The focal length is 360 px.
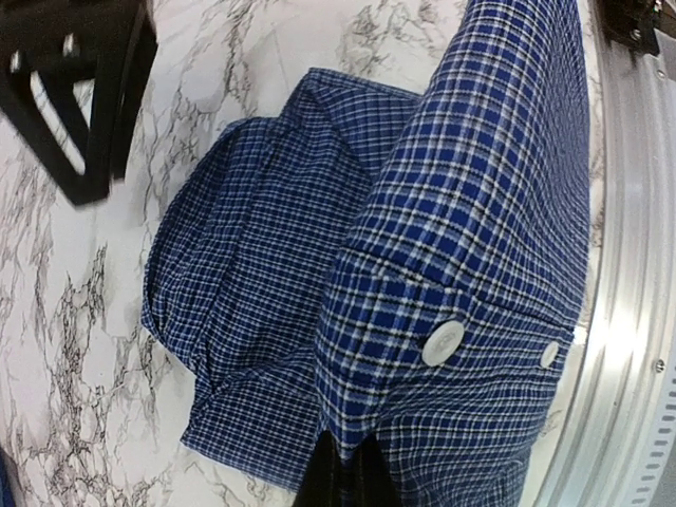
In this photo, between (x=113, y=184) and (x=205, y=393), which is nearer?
(x=205, y=393)

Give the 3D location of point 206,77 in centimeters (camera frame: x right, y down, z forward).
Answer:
(-12.0, -15.9, 26.6)

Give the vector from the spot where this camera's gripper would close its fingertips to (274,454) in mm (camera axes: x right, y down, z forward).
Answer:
(-46, 70, 107)

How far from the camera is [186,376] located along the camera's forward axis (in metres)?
0.236

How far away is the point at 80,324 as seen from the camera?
25.2 centimetres

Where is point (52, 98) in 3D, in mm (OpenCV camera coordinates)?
(-149, -83, 126)

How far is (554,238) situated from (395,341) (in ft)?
0.301

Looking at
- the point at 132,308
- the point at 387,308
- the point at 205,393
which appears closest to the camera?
the point at 387,308

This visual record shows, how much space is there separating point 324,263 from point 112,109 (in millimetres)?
147

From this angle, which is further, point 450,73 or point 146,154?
point 146,154

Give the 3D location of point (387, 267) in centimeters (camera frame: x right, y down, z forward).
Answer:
(0.9, 0.2, 7.7)

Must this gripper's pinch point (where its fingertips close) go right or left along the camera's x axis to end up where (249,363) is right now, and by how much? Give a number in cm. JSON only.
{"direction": "left", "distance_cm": 6.1}

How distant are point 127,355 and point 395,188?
262mm

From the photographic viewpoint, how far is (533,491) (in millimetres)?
197

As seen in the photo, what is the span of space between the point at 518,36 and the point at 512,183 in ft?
0.157

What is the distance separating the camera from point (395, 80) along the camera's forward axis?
24.6 centimetres

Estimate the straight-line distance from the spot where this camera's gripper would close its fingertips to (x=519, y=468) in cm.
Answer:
12.3

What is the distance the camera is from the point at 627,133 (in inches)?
8.68

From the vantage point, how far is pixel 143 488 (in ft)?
0.749

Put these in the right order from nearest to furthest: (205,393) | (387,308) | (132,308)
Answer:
1. (387,308)
2. (205,393)
3. (132,308)

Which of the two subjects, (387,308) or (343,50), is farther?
(343,50)

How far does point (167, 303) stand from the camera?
0.727ft

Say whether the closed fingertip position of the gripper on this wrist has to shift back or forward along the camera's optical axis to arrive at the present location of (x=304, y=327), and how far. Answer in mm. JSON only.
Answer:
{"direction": "forward", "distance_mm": 121}

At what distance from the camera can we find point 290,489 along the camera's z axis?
195 millimetres

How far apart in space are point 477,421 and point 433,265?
7.3 centimetres

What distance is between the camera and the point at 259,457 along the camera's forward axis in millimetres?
201
